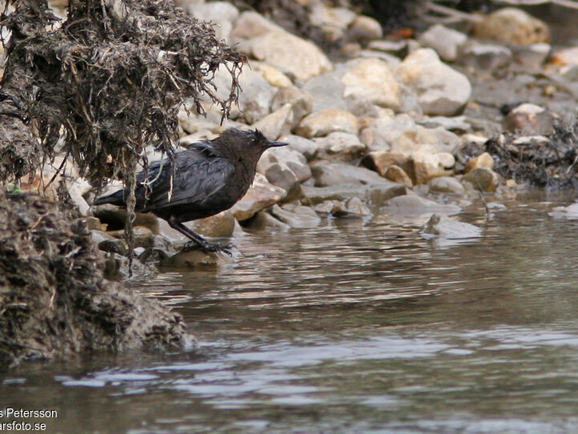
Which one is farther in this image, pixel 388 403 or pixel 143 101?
pixel 143 101

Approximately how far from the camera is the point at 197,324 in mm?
5293

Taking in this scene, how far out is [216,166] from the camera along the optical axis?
769 centimetres

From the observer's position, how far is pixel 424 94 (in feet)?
53.4

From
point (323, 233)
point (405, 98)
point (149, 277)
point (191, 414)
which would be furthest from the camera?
point (405, 98)

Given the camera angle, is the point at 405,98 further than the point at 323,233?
Yes

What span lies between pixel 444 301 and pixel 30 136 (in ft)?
8.96

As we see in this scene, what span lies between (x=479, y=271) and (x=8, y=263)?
374 centimetres

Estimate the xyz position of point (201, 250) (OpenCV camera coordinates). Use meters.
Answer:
(-0.72, 0.27, 7.53)

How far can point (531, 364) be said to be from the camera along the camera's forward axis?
14.1 ft

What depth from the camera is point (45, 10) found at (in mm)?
5813

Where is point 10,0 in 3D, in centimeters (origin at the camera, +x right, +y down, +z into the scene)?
(-178, -139, 591)

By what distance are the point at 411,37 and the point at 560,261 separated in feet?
46.4

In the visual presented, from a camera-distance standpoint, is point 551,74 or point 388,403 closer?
point 388,403

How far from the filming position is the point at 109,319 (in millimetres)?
4689

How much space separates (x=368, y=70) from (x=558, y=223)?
6.71 m

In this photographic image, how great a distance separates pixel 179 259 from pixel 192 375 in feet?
11.2

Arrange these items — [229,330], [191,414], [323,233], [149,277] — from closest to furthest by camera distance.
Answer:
[191,414] → [229,330] → [149,277] → [323,233]

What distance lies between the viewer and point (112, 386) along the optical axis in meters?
4.07

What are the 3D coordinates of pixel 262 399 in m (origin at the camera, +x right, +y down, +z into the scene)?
(-0.11, 0.77, 3.88)

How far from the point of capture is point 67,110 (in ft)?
18.8

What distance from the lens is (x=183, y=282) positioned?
6.81 m

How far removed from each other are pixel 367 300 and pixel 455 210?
4926mm
